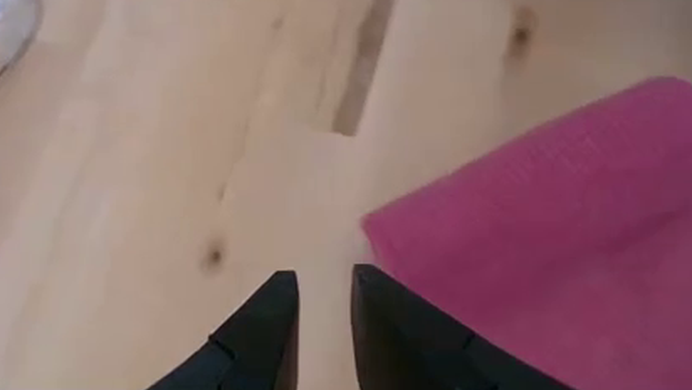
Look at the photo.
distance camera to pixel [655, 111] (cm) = 16.5
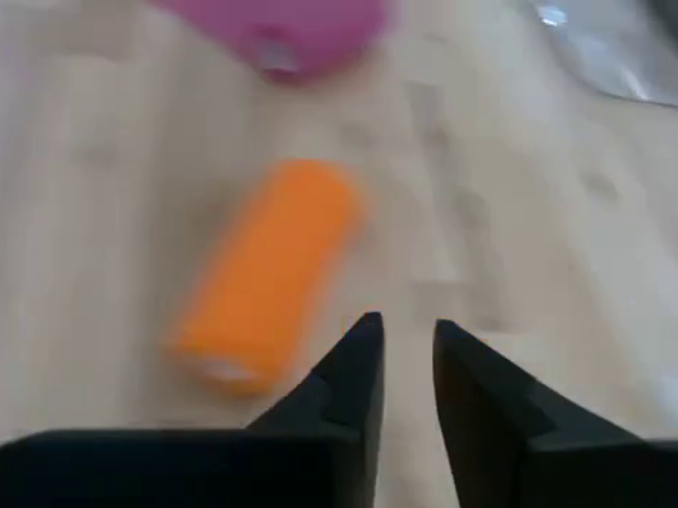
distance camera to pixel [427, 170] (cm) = 29.1
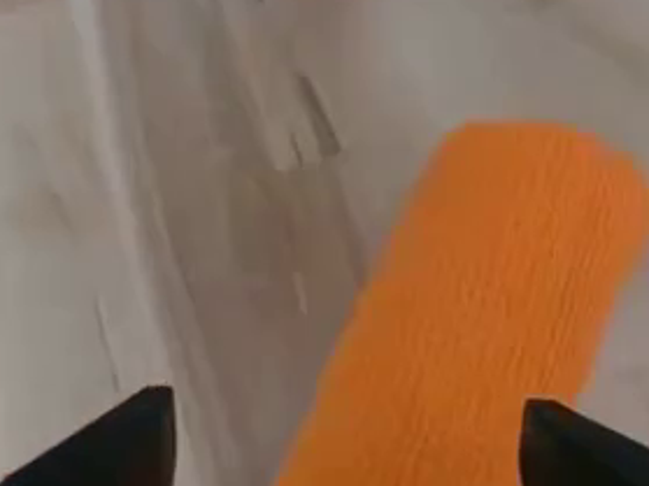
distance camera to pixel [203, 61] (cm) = 21.2
